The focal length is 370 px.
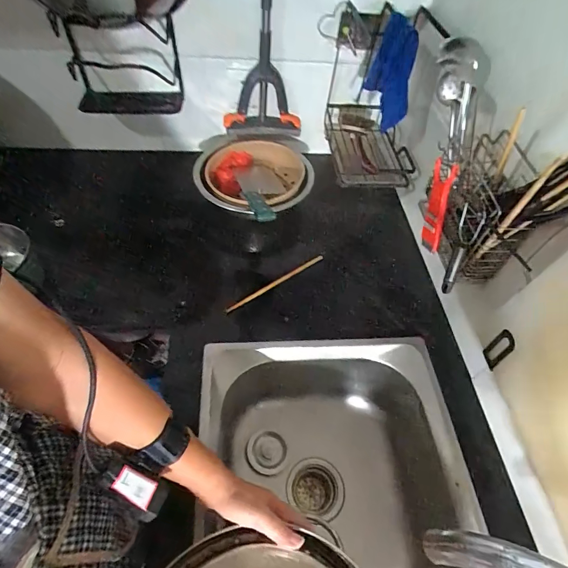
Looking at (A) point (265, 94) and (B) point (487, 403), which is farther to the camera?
(A) point (265, 94)

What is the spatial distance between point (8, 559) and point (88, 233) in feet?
2.456

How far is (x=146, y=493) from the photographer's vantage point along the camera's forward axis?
1.191 ft

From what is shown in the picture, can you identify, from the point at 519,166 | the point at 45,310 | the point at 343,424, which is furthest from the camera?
the point at 343,424

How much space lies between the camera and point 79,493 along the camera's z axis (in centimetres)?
37.4

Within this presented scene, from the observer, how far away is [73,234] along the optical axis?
0.872 metres

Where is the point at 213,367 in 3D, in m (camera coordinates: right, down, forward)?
(-0.119, 0.140, 0.629)

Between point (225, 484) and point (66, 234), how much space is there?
2.333ft

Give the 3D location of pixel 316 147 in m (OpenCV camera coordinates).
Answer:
(0.086, -0.360, 0.983)

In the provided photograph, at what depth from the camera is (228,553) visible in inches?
16.48

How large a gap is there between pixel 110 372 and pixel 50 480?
125 mm

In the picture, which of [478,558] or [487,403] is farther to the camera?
[487,403]

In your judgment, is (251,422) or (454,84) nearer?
(454,84)

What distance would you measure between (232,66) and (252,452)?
805mm

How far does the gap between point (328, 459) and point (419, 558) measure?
0.681 ft

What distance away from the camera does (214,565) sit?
411mm

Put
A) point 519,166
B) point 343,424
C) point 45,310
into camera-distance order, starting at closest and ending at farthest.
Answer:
point 45,310
point 519,166
point 343,424

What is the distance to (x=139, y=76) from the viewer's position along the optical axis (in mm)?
778

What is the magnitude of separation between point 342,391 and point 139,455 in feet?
1.500

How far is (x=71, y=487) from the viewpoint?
369 millimetres

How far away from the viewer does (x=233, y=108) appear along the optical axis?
2.905ft

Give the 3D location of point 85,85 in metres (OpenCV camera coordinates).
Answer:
(-0.429, -0.429, 0.807)

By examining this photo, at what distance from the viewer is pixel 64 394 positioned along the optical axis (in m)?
0.330
